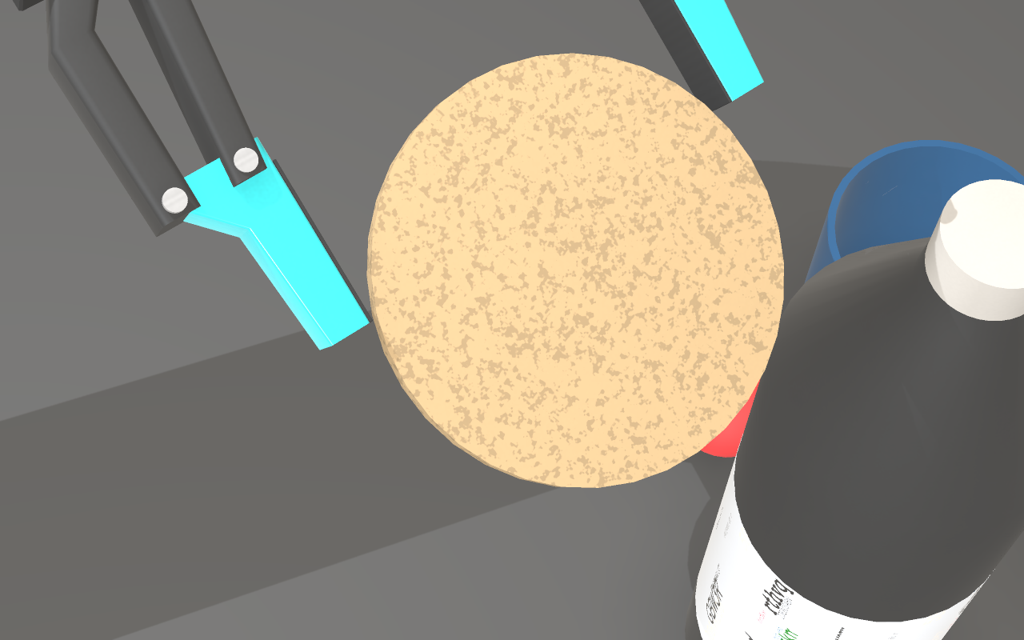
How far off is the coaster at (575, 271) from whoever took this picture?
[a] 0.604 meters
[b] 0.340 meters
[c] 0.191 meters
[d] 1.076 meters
[b] 0.340 meters
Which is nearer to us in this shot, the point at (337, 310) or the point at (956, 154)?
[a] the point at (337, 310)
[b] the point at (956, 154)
[a] the point at (337, 310)
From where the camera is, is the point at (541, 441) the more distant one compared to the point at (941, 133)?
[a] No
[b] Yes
[a] No
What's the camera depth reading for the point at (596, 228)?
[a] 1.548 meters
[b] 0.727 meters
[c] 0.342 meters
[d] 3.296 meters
[c] 0.342 meters
